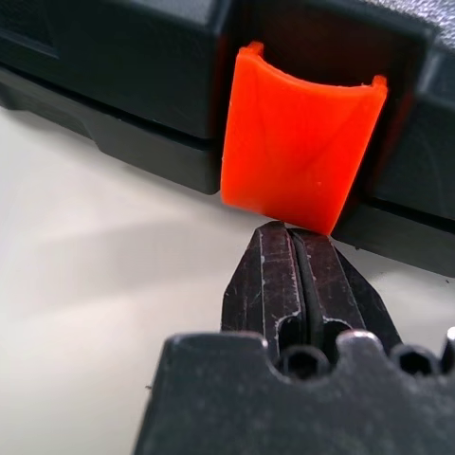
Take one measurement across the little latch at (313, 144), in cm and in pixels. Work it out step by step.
True size ~ 2.7 cm
Edges: (226, 120), (363, 158)
Size in the image = sqrt((363 - 226)**2 + (158 - 120)**2) = 142 px
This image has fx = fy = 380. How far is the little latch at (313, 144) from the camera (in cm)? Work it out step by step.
Distance = focal length * true size / size in the image = 380 * 2.7 / 142 = 7.2 cm
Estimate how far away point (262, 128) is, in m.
0.071
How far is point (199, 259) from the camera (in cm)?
10.6
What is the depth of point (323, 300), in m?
0.064
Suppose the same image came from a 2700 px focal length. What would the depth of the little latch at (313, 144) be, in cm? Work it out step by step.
Distance = focal length * true size / size in the image = 2700 * 2.7 / 142 = 51.3 cm
